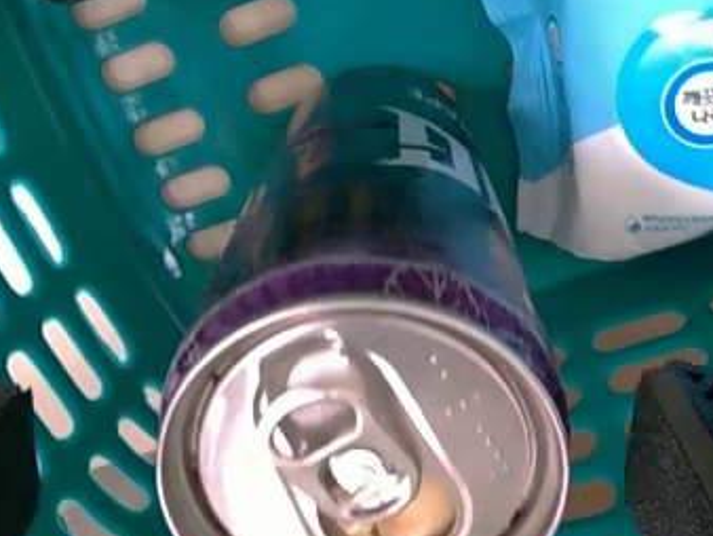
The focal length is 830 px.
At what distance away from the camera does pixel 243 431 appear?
0.105 metres

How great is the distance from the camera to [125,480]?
8.57 inches

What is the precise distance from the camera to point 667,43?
181 millimetres

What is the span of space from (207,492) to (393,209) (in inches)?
1.87

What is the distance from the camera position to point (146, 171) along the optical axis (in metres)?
0.251

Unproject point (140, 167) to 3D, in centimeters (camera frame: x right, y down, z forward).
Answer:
(-6.4, -3.0, 25.1)

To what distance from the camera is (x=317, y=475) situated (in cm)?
10.5

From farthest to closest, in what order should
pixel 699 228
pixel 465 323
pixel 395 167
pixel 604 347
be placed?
pixel 604 347, pixel 699 228, pixel 395 167, pixel 465 323

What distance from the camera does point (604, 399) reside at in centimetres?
21.0

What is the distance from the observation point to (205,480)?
108 millimetres

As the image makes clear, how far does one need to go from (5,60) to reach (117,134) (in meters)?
0.035

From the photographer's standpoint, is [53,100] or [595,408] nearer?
[595,408]

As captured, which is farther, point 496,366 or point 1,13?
point 1,13

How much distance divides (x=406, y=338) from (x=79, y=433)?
0.461 feet

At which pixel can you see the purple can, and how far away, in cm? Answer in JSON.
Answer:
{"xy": [363, 463], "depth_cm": 10.4}

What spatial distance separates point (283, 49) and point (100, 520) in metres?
0.135

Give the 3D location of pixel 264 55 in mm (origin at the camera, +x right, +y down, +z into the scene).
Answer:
(-26, -59, 237)

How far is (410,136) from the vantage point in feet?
0.528
